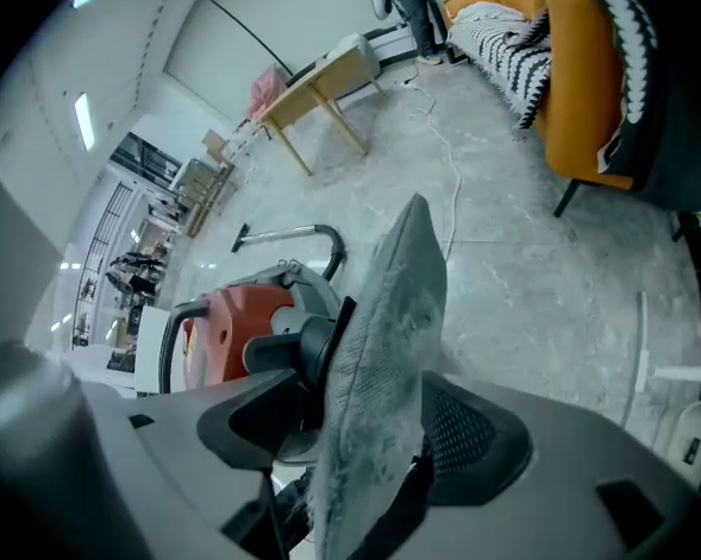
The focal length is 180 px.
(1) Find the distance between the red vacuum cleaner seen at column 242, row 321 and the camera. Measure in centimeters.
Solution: 13.0
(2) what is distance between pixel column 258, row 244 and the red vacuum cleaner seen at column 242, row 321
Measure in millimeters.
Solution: 1137
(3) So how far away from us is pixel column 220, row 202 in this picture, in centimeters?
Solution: 255.0
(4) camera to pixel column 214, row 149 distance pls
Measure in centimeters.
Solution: 284.2
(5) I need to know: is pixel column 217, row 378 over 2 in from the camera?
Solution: yes
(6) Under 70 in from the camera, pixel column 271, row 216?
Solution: yes
